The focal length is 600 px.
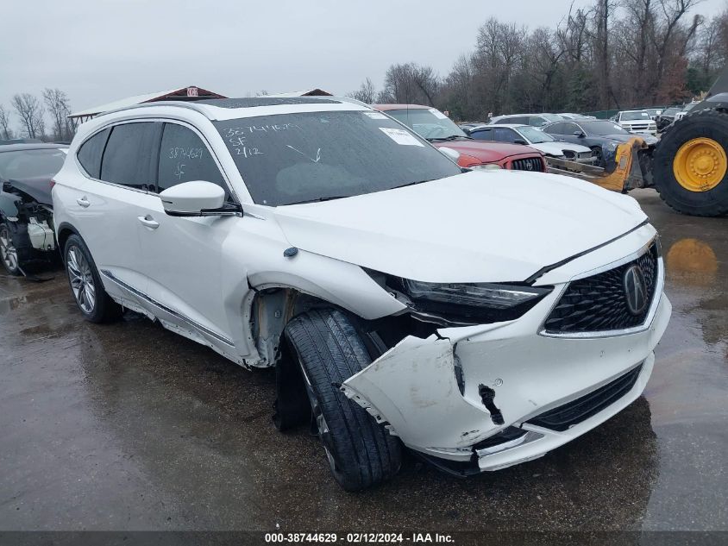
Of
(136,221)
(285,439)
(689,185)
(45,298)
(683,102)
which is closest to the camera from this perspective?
(285,439)

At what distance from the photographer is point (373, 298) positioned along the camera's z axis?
2395mm

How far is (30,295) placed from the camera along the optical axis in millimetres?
6700

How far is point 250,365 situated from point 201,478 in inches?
24.7

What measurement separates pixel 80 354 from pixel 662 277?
162 inches

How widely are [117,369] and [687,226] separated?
22.2ft

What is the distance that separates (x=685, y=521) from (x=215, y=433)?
2.32 meters

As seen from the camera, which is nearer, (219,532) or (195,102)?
(219,532)

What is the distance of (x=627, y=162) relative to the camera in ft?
27.5

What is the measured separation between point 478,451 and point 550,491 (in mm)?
570

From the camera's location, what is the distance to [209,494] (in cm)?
279

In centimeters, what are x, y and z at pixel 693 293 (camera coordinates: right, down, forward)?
(273, 17, 496)

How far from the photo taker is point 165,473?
299 centimetres

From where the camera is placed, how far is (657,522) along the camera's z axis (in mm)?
2372

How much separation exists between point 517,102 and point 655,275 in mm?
53348

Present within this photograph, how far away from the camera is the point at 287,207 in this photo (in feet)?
9.73

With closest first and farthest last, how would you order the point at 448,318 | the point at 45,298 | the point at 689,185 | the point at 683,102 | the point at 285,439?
the point at 448,318 < the point at 285,439 < the point at 45,298 < the point at 689,185 < the point at 683,102

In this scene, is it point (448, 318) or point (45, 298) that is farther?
point (45, 298)

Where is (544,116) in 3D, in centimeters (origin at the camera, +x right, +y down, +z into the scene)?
(702, -607, 2322)

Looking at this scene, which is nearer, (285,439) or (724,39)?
(285,439)

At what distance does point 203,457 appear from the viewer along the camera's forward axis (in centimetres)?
310

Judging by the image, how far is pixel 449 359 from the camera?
216 cm

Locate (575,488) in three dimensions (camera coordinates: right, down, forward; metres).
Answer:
(0.93, 0.95, 2.62)
